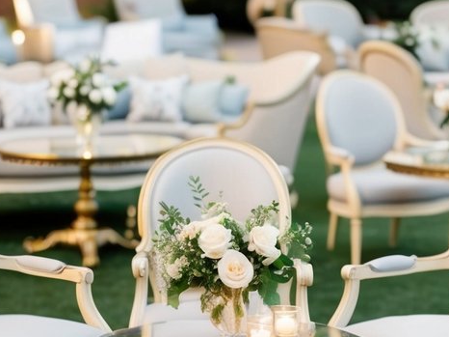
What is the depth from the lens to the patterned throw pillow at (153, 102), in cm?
888.3
